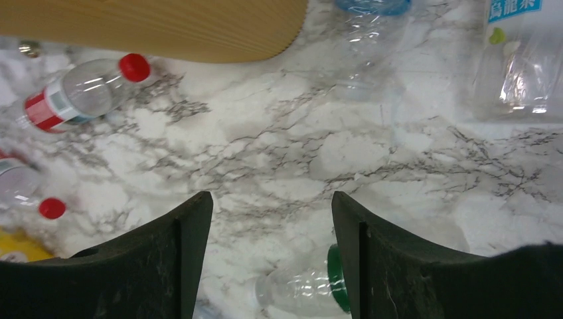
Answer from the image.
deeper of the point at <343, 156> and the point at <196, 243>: the point at <343, 156>
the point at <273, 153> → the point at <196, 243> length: 21.0 cm
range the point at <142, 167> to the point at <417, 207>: 35.5 cm
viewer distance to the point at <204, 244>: 13.4 cm
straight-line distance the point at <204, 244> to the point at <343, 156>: 19.4 cm
